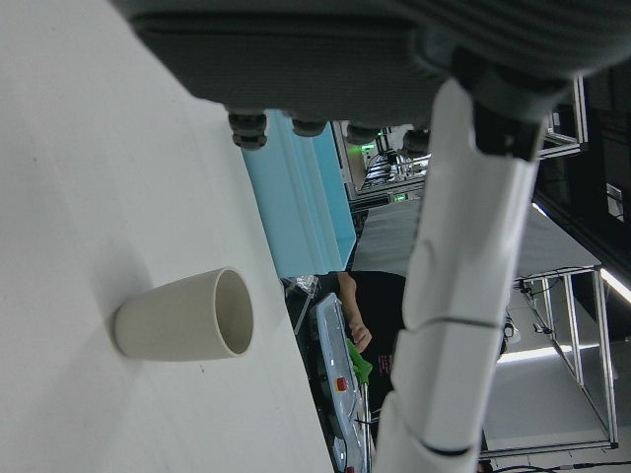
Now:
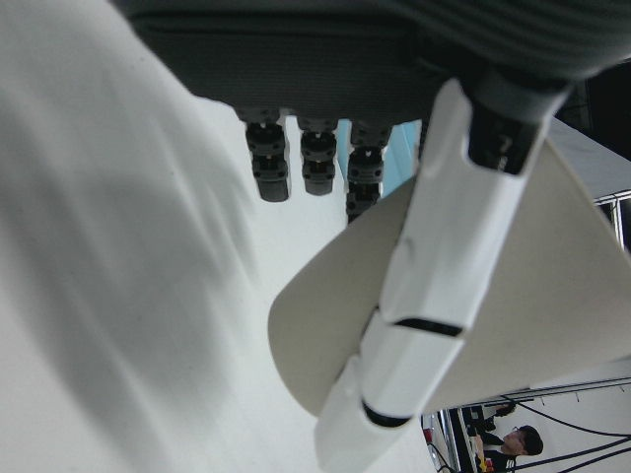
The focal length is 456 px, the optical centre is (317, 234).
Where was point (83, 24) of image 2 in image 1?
[102, 215]
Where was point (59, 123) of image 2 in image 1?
[88, 262]
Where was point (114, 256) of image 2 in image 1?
[104, 317]
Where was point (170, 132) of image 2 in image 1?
[138, 255]
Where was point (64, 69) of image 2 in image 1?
[92, 238]
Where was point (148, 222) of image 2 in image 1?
[121, 301]
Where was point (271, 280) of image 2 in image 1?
hidden
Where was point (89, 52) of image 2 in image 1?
[103, 227]
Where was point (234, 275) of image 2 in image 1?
hidden
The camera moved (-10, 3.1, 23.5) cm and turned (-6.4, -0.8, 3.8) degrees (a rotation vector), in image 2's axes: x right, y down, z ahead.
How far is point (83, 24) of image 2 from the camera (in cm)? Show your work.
In image 1: (102, 215)
Lens distortion: small
With the camera's turn undone = (102, 215) rotated by (6.4, 0.8, -3.8) degrees = (105, 178)
Shift in y = 178 − 24 = 154 px
Pixels from centre = 178 − 234 = -56 px
Depth = (focal length × move down − pixels from centre × move ahead) / shift = (456 × 3.1 − (-56) × 23.5) / 154 = (1413.6 − (-1316)) / 154 = 2729.6 / 154 = 17.7 cm
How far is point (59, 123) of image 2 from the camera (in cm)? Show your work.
In image 1: (88, 262)
Lens distortion: small
With the camera's turn undone = (88, 262) rotated by (6.4, 0.8, -3.8) degrees = (97, 226)
Shift in y = 226 − 123 = 103 px
Pixels from centre = 226 − 234 = -8 px
Depth = (focal length × move down − pixels from centre × move ahead) / shift = (456 × 3.1 − (-8) × 23.5) / 103 = (1413.6 − (-188)) / 103 = 1601.6 / 103 = 15.5 cm
